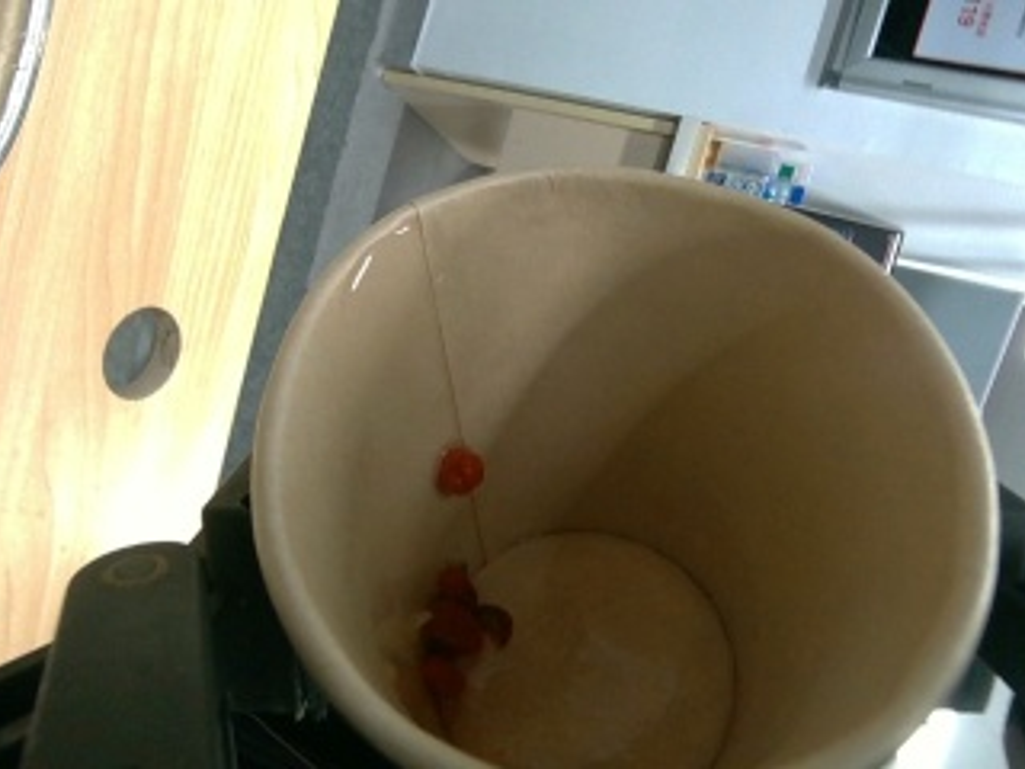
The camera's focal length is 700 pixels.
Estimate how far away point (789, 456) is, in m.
0.10
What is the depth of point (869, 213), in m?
1.62
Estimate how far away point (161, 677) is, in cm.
5.3
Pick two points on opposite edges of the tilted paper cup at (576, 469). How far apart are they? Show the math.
Physical size ≈ 7.4 cm
Opposite edges: (254, 469), (991, 469)
Size in pixels = 991 - 254 = 737 px
